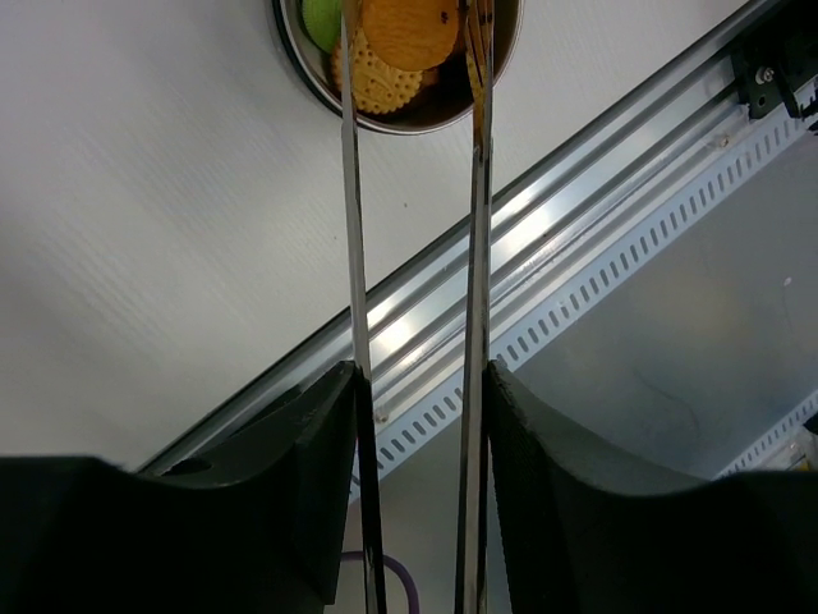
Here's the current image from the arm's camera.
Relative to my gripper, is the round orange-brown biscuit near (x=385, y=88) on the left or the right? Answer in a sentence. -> From the hand's current position, the round orange-brown biscuit near (x=385, y=88) is to the left.
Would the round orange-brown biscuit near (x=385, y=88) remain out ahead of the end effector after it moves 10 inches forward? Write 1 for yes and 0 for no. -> 0
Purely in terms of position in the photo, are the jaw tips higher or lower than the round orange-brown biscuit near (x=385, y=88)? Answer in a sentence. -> The jaw tips are lower in the photo.
